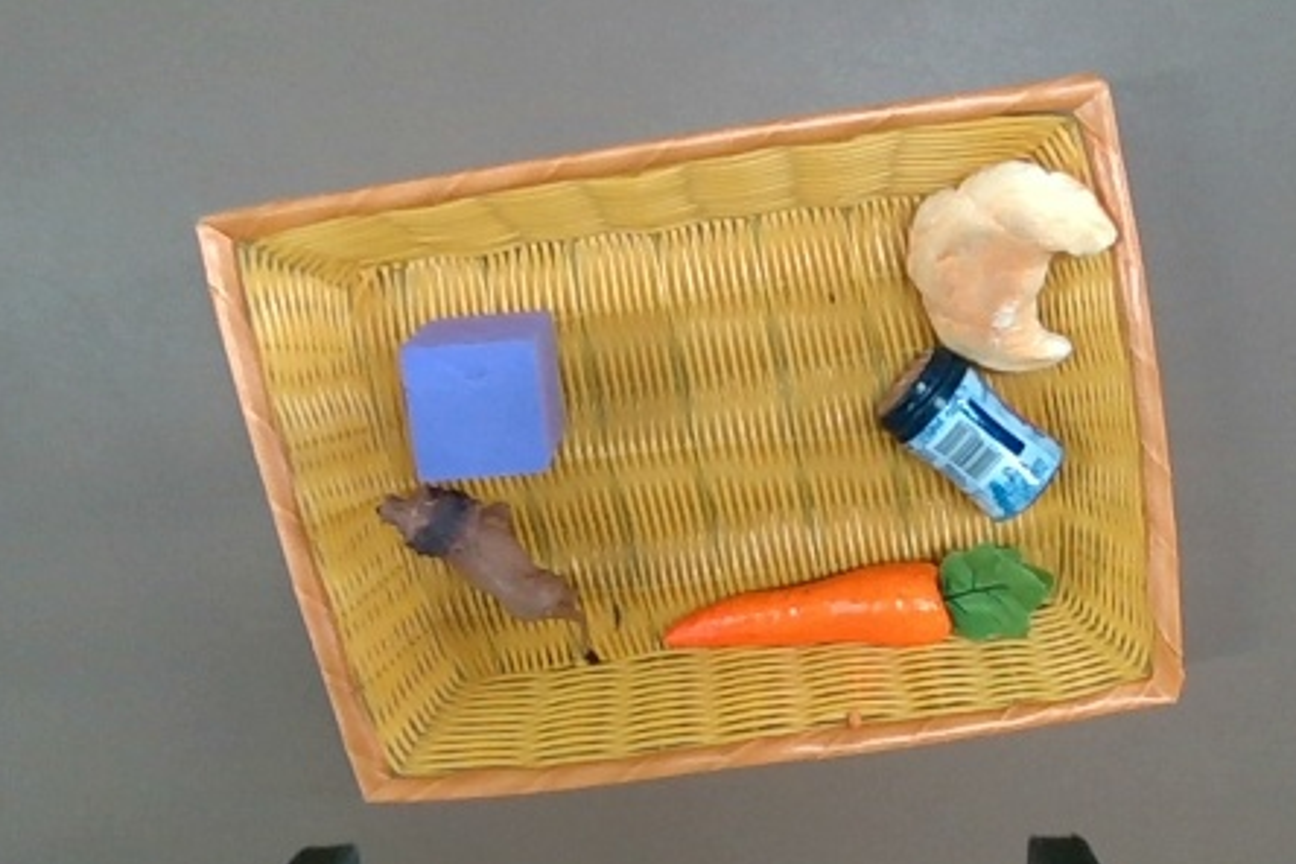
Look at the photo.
the yellow basket measured width: 39 centimeters.
camera range to the yellow basket: 50 centimeters.
